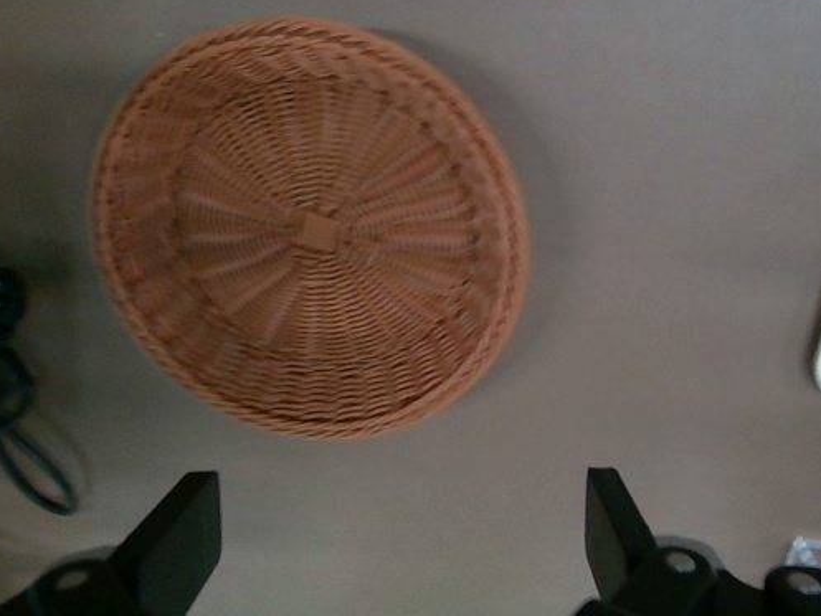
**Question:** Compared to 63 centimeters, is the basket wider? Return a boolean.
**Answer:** False

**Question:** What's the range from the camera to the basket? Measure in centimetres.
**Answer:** Somewhere near 45.8 centimeters.

